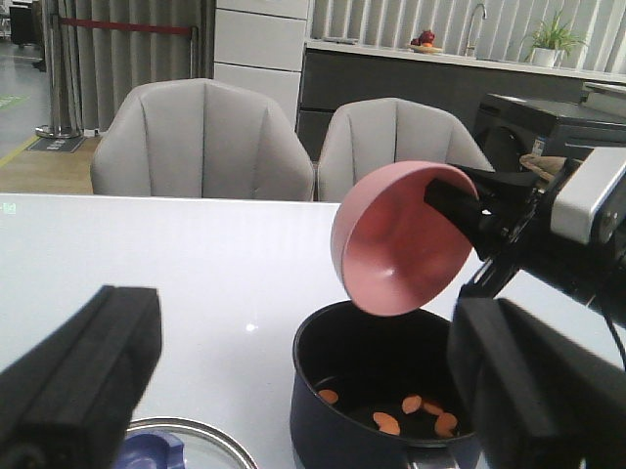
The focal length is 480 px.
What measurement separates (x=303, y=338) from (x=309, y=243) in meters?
0.37

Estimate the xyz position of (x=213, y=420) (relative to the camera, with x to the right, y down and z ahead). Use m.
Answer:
(-0.087, 0.180, 0.417)

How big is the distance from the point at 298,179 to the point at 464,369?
1.01 m

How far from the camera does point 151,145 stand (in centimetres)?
107.4

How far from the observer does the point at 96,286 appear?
0.59 meters

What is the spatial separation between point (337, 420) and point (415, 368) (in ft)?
0.50

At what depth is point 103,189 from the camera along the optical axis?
98.3 cm

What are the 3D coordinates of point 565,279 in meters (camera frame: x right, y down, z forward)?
(0.170, 0.045, 0.326)

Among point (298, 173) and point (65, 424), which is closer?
point (65, 424)

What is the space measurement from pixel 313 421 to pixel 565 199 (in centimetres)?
22.8

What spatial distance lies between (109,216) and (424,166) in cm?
58.9

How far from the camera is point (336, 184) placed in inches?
45.35

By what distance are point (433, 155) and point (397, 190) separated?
90.5cm

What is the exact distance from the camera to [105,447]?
0.258 feet

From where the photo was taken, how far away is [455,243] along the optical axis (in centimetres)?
40.0

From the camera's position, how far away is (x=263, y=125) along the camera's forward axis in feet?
3.74

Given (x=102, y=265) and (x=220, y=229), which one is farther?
(x=220, y=229)

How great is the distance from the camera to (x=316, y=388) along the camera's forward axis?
453 millimetres

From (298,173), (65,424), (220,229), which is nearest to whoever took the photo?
(65,424)

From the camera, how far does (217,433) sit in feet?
1.29

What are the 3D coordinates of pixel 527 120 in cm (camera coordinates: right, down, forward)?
(91.0, -39.3, 205.5)

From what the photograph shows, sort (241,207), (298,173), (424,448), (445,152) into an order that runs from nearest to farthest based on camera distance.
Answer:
(424,448) < (241,207) < (298,173) < (445,152)

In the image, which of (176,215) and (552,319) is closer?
(552,319)
